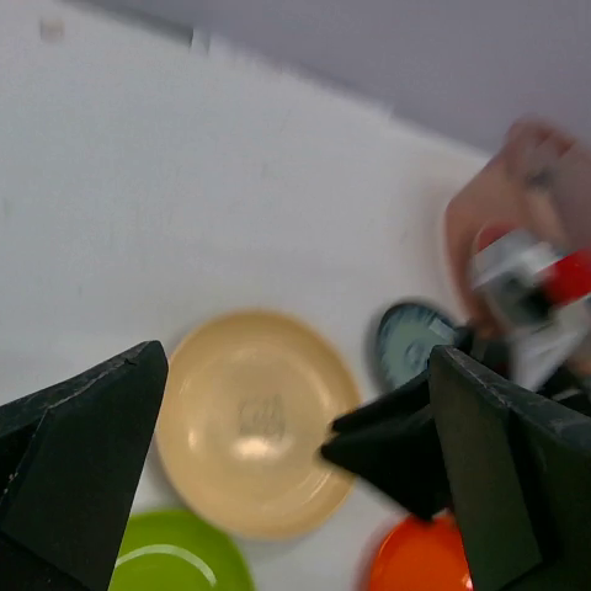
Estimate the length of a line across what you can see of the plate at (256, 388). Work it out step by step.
True size ≈ 19.1 cm
Edge pixels: (247, 536), (267, 311)
Size in pixels = √((267 − 247)² + (536 − 311)²) = 226 px
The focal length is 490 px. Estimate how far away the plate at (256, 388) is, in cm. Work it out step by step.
Depth = focal length × true size ÷ size in pixels = 490 × 19.1 ÷ 226 = 41.4 cm
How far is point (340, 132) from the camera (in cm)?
63.2
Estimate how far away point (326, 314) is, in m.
0.51
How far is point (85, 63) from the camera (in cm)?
48.4
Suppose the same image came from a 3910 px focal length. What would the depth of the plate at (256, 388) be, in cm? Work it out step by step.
Depth = focal length × true size ÷ size in pixels = 3910 × 19.1 ÷ 226 = 330.4 cm
